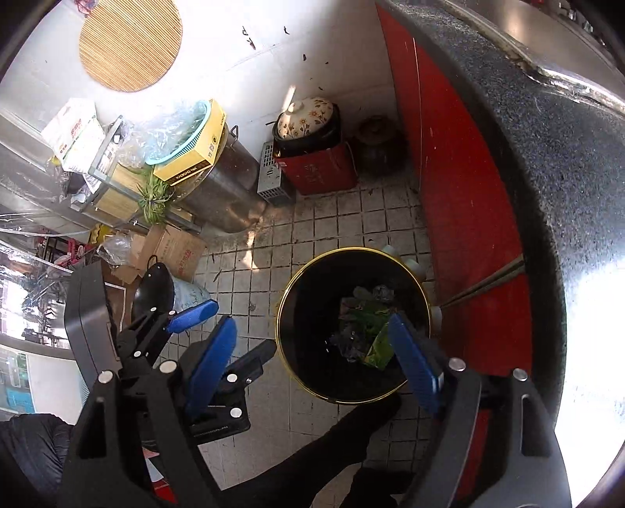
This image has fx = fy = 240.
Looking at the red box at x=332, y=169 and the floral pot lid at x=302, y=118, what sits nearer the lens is the floral pot lid.
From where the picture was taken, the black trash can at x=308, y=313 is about 18.8 in away.
